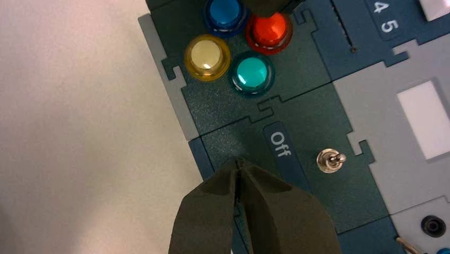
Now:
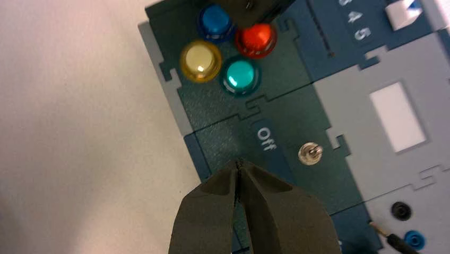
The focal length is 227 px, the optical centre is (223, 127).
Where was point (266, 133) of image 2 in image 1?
[280, 137]
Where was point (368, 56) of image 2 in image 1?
[395, 51]
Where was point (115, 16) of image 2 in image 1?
[115, 10]
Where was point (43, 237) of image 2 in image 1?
[40, 244]
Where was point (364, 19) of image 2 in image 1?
[392, 10]
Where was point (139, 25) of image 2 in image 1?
[139, 18]
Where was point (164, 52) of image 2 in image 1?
[167, 47]
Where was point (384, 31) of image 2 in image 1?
[415, 23]
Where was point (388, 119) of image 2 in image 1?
[418, 122]
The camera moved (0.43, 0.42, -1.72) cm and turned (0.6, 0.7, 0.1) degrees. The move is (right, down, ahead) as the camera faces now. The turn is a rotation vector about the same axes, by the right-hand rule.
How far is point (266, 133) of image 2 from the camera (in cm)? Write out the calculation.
Match in image 1: (280, 137)
Lens distortion: small
With the camera's turn undone = (280, 137) rotated by (-0.6, -0.7, -0.1) degrees = (277, 139)
Shift in x = 277 - 266 = 11 px
Pixels from centre = 277 - 223 = 54 px
Depth = (focal length · move right - pixels from centre · move ahead) / shift = (227 · 0.43 - 54 · (-1.72)) / 11 = (97.61 - (-92.88)) / 11 = 190.49 / 11 = 17.3 cm
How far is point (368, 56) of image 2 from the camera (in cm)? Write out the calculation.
Match in image 1: (395, 51)
Lens distortion: small
With the camera's turn undone = (395, 51) rotated by (-0.6, -0.7, -0.1) degrees = (390, 54)
Shift in x = 390 - 368 = 22 px
Pixels from centre = 390 - 223 = 167 px
Depth = (focal length · move right - pixels from centre · move ahead) / shift = (227 · 0.43 - 167 · (-1.72)) / 22 = (97.61 - (-287.24)) / 22 = 384.85 / 22 = 17.5 cm
